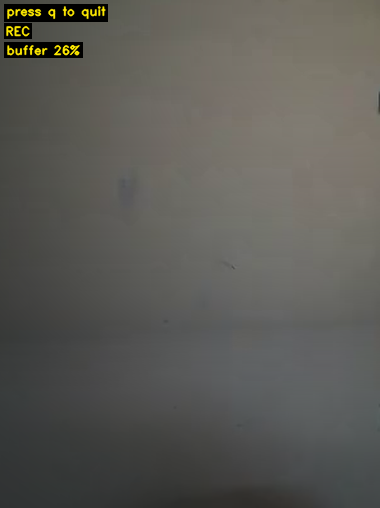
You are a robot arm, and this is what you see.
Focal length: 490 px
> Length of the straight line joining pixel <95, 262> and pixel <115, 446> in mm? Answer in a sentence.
That's roughly 220 mm.
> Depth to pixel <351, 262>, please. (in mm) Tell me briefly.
Approximately 616 mm.
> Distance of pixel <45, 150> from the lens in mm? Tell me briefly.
Depth: 587 mm.
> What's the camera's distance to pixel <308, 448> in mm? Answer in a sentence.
It's about 616 mm away.
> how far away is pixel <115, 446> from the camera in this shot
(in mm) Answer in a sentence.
That's 599 mm.
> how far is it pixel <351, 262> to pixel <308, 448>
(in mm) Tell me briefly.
Estimated: 239 mm.
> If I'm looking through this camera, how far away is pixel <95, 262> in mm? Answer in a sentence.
It's 594 mm away.
